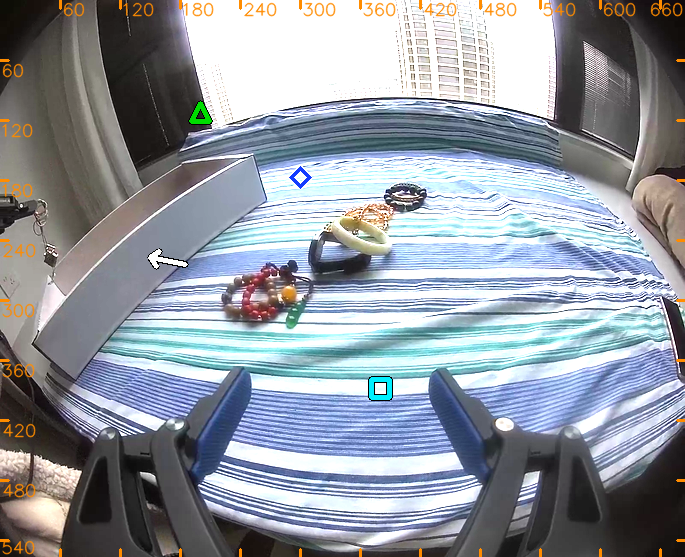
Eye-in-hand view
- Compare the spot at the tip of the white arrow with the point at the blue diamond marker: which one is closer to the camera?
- It looks like the spot at the tip of the white arrow is nearer.
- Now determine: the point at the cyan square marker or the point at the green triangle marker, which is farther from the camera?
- The point at the green triangle marker is the more distant one.
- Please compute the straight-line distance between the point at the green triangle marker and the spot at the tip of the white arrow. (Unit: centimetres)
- About 72.6 centimetres apart.
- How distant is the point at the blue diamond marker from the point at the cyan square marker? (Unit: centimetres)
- ~49.3 centimetres
